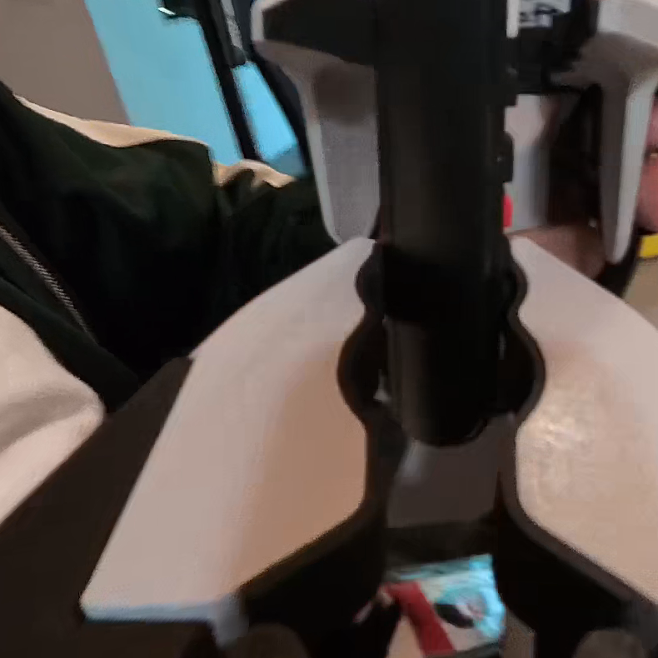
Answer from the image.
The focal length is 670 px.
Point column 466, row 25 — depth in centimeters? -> 8.9 cm
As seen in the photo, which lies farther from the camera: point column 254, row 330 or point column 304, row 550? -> point column 254, row 330
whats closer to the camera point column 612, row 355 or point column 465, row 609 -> point column 612, row 355
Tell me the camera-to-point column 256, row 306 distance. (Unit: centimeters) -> 10.9 cm
